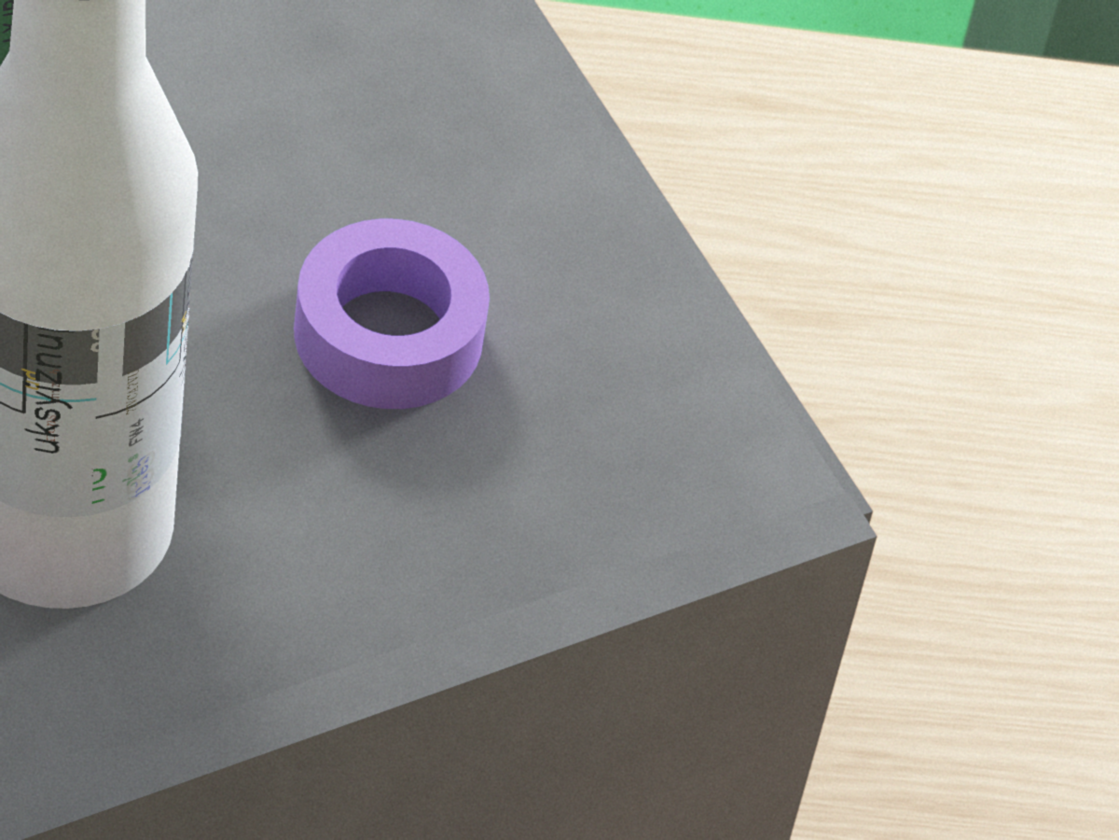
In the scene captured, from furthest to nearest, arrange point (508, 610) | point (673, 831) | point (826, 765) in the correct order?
point (826, 765), point (673, 831), point (508, 610)

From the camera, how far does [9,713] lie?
3.558 ft

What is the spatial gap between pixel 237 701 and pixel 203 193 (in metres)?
0.175

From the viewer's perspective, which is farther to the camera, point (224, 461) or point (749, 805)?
point (749, 805)

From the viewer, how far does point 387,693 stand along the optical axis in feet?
3.612

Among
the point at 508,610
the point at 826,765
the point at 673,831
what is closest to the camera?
the point at 508,610

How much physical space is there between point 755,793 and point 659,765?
0.053 metres

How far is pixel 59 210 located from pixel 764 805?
1.153ft

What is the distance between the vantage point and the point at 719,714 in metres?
1.188

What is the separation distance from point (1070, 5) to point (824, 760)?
3.483ft

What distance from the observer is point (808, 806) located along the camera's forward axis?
141.6 cm

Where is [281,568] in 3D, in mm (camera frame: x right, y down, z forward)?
(-74, 40, 1123)

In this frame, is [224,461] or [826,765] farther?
[826,765]

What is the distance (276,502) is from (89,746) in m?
0.094

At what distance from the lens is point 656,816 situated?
1.217 m

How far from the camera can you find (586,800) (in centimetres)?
118.9

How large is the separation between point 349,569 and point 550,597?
0.054m

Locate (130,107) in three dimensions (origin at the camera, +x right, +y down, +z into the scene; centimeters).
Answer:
(-10.0, -7.3, 98.4)

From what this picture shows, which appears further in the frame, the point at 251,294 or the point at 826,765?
the point at 826,765

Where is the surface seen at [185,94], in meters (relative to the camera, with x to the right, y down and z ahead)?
(-0.109, -0.095, 1.224)

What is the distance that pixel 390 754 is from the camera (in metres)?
1.116

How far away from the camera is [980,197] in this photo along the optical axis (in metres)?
1.597

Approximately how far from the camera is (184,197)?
1011 millimetres
